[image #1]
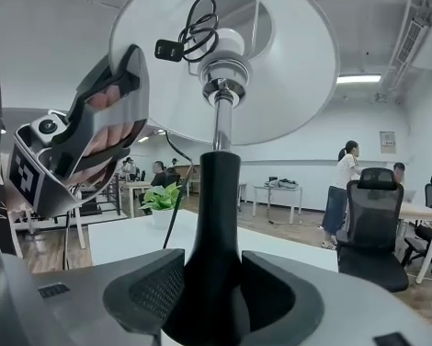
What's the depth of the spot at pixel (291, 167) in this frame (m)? ~3.92 m
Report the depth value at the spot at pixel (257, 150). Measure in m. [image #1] ~4.52 m
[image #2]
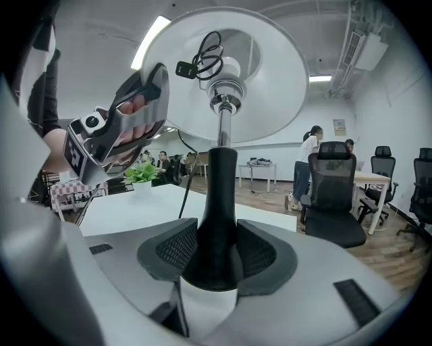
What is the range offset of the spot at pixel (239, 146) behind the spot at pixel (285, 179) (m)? ~1.01 m
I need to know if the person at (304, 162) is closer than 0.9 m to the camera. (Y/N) N
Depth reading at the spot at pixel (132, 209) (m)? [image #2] ~0.37 m
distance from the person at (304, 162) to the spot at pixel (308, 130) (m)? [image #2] ~2.41 m
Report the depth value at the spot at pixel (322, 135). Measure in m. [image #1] ~3.26 m
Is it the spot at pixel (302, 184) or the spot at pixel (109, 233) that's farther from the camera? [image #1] the spot at pixel (302, 184)
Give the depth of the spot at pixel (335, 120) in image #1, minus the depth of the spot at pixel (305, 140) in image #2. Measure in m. 1.53 m
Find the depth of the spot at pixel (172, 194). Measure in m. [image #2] ~0.60 m
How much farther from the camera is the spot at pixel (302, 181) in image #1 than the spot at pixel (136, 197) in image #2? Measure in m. 3.18 m
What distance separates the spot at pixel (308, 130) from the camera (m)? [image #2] ~2.69 m
